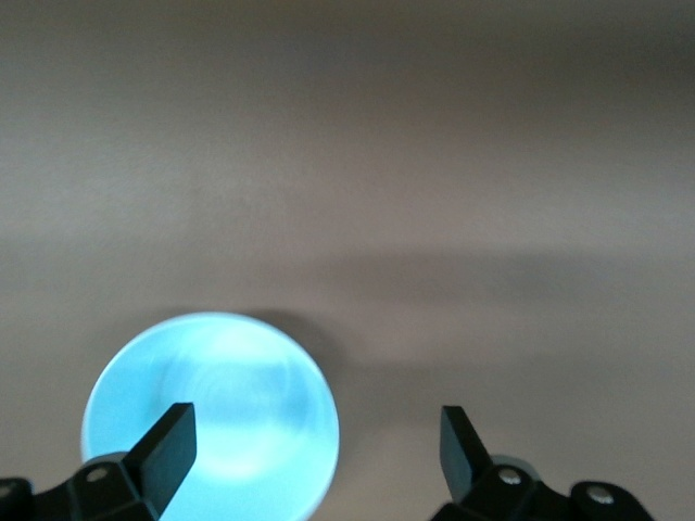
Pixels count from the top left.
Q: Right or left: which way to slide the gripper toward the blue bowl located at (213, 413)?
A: left
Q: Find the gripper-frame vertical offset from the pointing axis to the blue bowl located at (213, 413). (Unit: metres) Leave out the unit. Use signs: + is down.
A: 0.031
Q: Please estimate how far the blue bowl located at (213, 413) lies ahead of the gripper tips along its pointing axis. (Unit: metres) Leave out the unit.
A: 0.064
